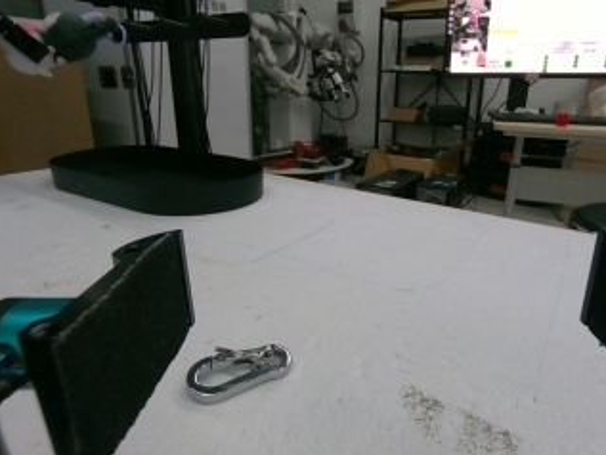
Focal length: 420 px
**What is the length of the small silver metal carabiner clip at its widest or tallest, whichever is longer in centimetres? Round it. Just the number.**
5

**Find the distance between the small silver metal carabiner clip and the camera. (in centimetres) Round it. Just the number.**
20

